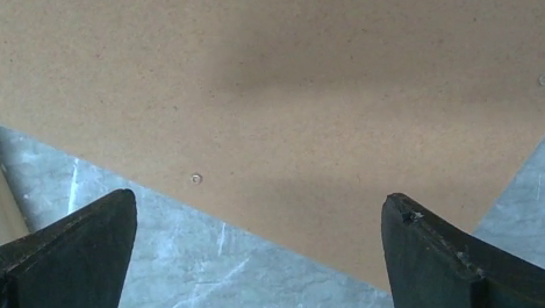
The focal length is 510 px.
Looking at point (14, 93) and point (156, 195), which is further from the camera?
point (156, 195)

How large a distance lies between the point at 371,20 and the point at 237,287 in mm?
145

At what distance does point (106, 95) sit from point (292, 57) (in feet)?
0.26

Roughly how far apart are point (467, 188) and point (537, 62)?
5.6 cm

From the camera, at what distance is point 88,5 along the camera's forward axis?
0.630ft

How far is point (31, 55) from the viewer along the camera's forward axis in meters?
0.20

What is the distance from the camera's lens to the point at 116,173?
0.22 metres

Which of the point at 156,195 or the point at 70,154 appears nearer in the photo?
the point at 70,154

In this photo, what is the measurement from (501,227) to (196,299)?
0.492ft

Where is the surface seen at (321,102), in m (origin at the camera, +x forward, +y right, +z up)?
(0.197, 0.019, 0.020)

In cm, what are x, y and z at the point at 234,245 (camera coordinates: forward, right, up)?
(24.3, -1.8, -4.4)

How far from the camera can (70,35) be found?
0.648ft

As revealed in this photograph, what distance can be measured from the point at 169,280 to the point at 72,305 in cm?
15.8

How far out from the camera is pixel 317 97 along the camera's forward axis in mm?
196

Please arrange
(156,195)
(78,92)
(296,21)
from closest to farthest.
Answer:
(296,21)
(78,92)
(156,195)

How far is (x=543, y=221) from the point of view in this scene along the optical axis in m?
0.21

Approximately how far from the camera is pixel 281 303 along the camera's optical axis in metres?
0.25

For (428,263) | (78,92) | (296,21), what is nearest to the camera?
(428,263)

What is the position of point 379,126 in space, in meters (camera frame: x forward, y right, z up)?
(0.199, 0.042, 0.011)

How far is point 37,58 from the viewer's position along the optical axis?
0.20 m

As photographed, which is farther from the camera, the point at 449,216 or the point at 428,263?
the point at 449,216

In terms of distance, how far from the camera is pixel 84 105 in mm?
208

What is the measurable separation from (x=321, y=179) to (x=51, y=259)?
5.19 inches
